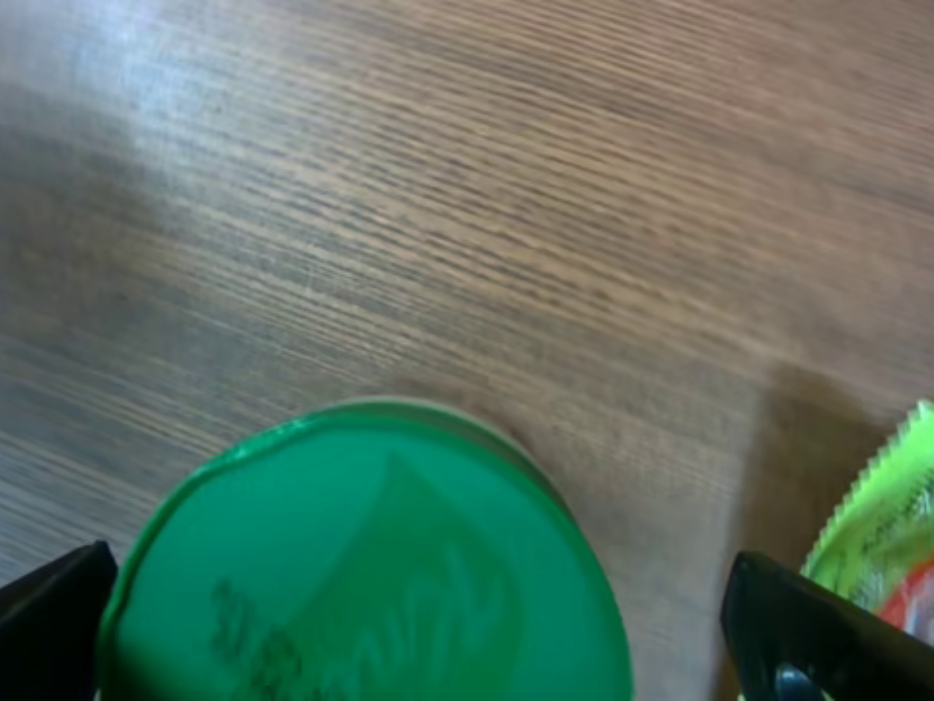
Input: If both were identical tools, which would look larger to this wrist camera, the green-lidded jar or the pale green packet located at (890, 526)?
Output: the green-lidded jar
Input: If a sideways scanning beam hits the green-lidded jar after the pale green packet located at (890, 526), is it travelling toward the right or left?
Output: left
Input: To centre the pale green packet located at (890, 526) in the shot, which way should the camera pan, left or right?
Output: right
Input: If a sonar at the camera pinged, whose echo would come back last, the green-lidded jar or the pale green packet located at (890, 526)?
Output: the pale green packet
